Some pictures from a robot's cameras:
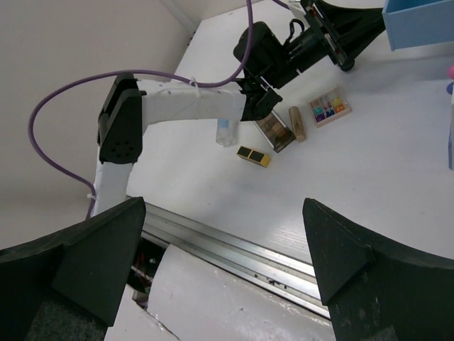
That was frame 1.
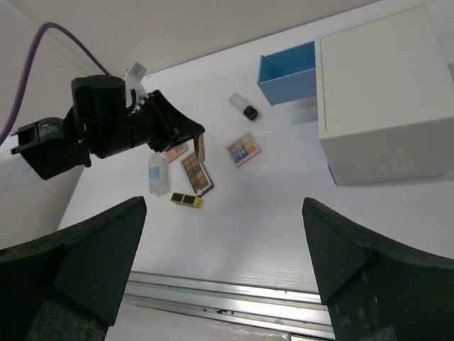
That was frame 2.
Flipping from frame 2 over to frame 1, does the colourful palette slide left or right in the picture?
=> right
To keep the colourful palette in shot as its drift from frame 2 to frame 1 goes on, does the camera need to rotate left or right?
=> right
